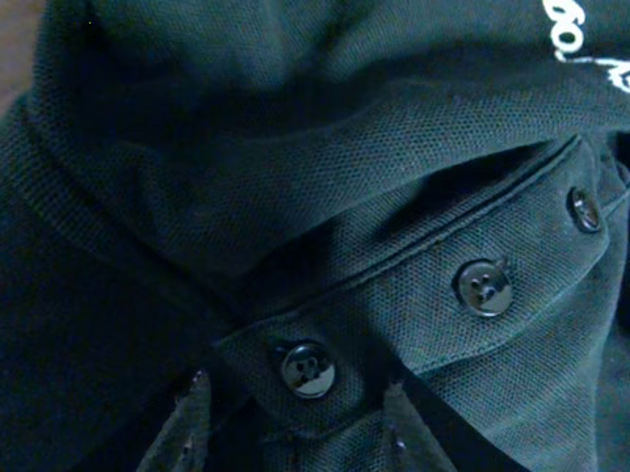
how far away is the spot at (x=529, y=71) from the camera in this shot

0.103 meters

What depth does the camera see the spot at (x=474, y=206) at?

0.093 meters

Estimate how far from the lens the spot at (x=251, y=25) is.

0.090 meters

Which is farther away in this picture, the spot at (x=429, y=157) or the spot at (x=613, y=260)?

The spot at (x=613, y=260)

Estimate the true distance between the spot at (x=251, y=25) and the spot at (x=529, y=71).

0.066 meters

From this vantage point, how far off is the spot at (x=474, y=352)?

0.091 meters

